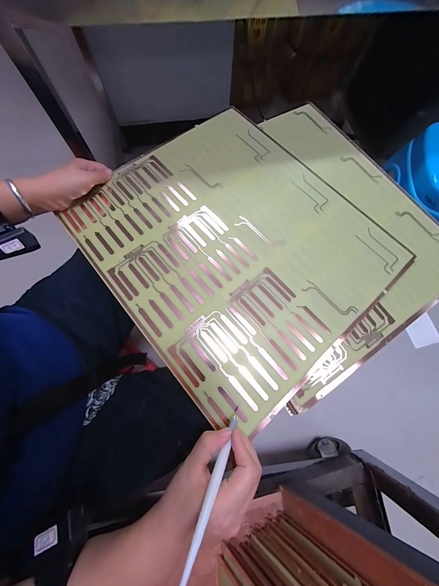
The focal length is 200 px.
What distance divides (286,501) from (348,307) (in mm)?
384

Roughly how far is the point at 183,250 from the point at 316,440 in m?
0.733

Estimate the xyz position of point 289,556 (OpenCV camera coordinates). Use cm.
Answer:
(10.7, 40.2, 29.8)

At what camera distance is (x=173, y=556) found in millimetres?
176

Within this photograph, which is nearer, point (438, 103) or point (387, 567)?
point (387, 567)

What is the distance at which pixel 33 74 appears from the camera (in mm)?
363

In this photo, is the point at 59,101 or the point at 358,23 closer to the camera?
the point at 59,101

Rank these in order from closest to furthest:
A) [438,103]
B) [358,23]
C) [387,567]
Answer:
1. [387,567]
2. [438,103]
3. [358,23]

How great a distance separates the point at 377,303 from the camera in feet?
1.028

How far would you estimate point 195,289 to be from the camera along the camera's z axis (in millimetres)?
312

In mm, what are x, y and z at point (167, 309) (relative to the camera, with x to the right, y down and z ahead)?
(-78, 25, 302)

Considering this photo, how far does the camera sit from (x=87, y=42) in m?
0.735

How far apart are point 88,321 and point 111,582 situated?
31.9 centimetres

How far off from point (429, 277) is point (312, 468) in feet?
1.552

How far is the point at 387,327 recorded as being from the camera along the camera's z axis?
30.2 centimetres

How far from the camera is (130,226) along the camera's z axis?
35.1 cm

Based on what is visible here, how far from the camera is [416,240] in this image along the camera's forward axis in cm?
37.1

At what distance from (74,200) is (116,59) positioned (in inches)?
31.98

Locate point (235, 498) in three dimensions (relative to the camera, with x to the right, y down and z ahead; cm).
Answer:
(1.5, 18.3, 17.6)

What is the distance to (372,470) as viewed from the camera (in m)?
0.428

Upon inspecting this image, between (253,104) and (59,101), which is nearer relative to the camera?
(59,101)

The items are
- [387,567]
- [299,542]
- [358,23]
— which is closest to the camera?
[387,567]

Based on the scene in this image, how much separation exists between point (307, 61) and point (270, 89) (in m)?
0.206
